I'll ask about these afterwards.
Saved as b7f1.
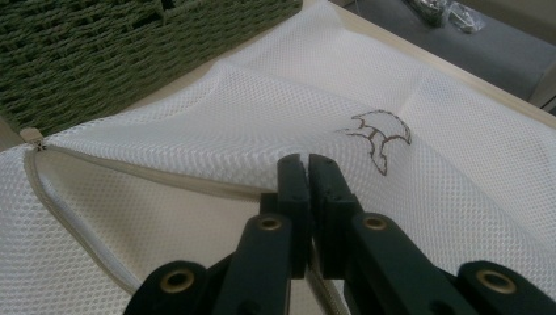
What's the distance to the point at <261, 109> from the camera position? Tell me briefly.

Roughly 11.0in from the viewpoint.

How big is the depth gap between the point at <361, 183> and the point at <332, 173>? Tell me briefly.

Around 3.7in deeper.

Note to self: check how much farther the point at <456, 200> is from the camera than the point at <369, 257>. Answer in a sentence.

I'd say 6.6in.

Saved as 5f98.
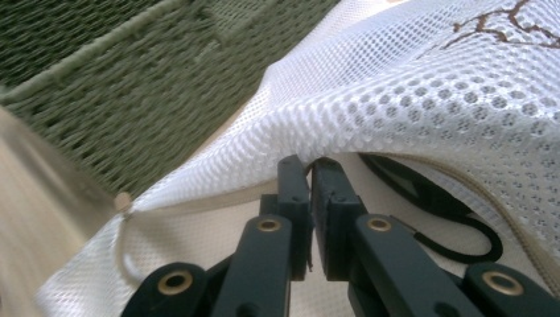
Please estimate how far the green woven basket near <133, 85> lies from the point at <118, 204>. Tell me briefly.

Somewhere around 3.7in.

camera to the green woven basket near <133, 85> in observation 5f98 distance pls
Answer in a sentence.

I'd estimate 8.0in.

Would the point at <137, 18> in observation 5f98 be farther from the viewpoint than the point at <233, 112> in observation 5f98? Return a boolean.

False

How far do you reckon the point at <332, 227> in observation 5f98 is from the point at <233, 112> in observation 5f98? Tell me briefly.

Estimated: 9.0in.

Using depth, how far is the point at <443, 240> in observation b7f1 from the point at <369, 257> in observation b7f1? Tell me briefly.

Around 8.0in.

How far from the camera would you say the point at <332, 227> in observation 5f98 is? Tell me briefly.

About 3.1in from the camera.

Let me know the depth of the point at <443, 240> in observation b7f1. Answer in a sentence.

I'd estimate 8.8in.

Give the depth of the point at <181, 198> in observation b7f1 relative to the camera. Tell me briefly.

Approximately 8.8in.

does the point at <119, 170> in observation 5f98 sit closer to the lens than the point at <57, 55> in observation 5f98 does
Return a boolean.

True

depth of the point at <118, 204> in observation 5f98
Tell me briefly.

About 9.0in.

